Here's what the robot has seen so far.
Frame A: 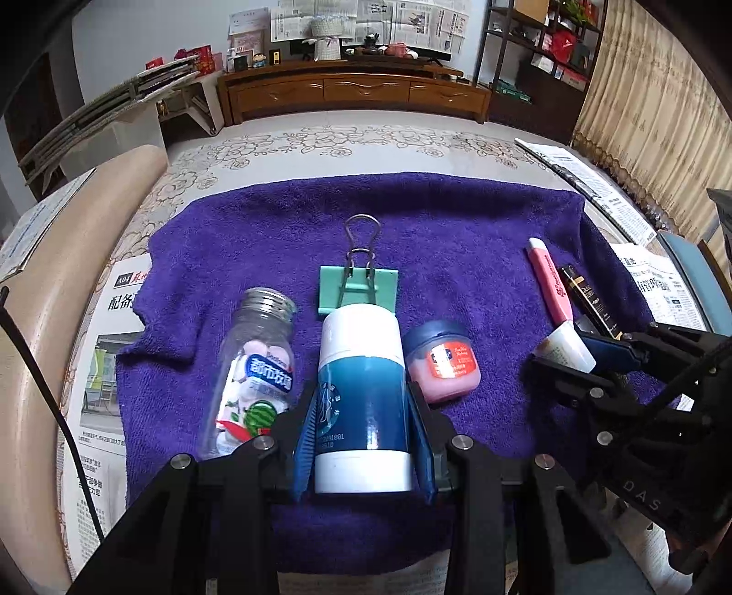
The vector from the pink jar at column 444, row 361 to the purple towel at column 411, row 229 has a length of 0.112 meters.
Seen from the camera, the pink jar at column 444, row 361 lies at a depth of 0.120 meters.
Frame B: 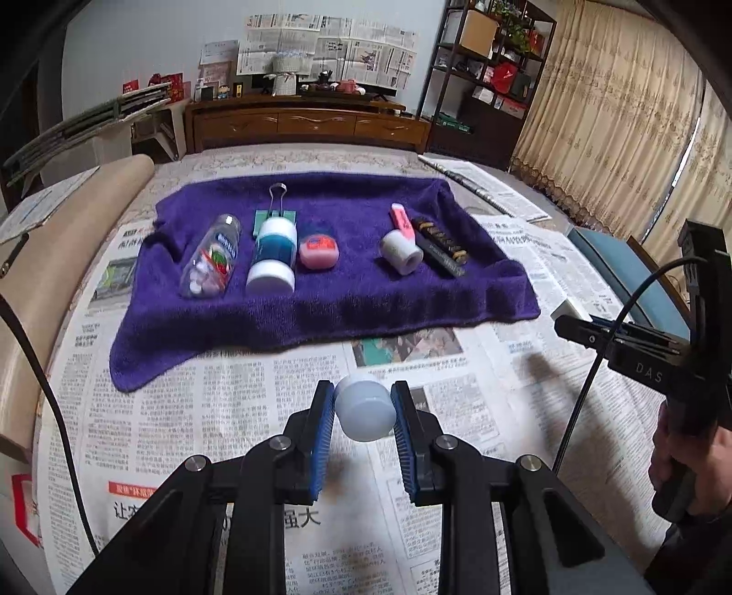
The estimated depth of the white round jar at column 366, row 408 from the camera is 0.102 meters.
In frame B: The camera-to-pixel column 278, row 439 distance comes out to 0.078 meters.
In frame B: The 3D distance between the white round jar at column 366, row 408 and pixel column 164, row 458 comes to 0.130 meters.
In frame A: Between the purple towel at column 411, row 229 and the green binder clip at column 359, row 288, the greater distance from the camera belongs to the purple towel.
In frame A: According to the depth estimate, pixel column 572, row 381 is 0.109 meters from the camera.
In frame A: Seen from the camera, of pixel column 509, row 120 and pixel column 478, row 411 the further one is pixel column 509, row 120.
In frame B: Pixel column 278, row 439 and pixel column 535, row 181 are 2.940 meters apart.
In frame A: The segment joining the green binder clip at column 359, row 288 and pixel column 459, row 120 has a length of 2.066 meters.
